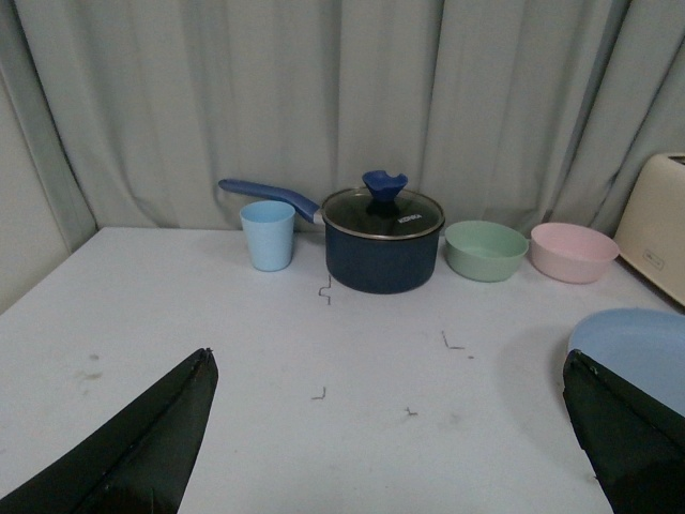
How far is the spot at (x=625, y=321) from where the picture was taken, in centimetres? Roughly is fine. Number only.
48
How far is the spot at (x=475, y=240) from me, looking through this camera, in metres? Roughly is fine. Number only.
0.68
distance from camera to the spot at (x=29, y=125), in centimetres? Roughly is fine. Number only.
57
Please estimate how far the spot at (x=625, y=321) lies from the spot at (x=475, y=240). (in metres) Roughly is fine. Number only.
0.25
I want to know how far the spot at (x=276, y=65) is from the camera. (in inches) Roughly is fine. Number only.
22
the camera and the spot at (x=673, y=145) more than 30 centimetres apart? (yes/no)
yes
